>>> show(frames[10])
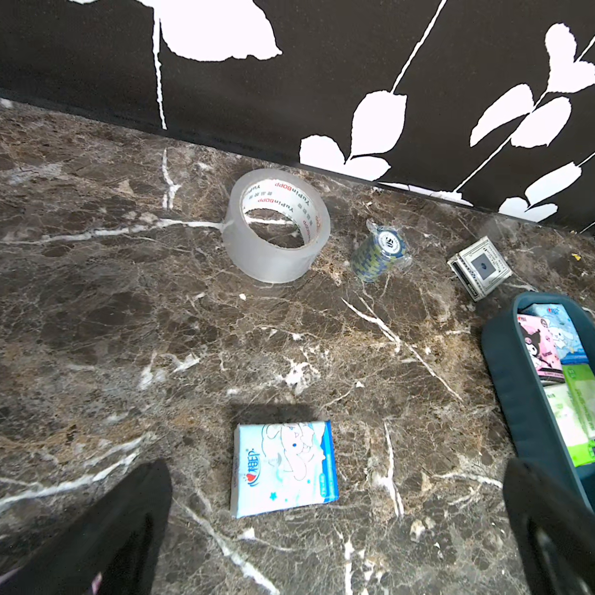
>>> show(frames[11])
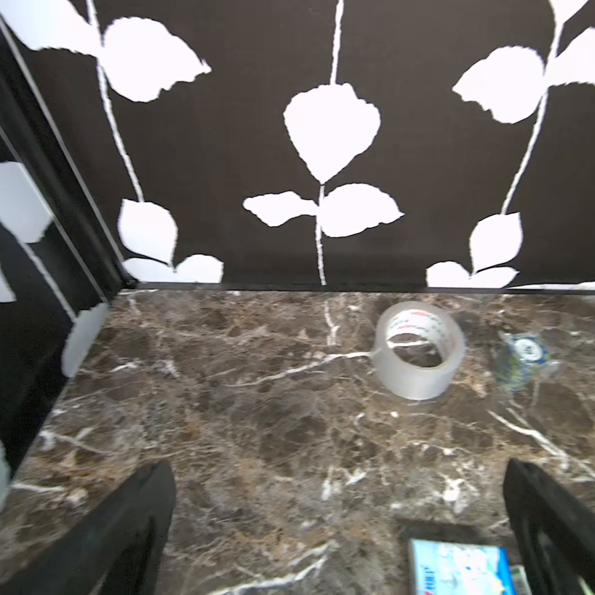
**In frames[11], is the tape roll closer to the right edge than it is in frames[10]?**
yes

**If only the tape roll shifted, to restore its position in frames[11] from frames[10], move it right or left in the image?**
right

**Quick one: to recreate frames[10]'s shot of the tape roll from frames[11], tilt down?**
yes

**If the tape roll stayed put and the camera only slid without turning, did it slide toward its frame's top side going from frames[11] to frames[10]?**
no

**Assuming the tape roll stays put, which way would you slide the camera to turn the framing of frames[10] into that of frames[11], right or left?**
left

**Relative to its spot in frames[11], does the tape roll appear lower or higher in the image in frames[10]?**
higher

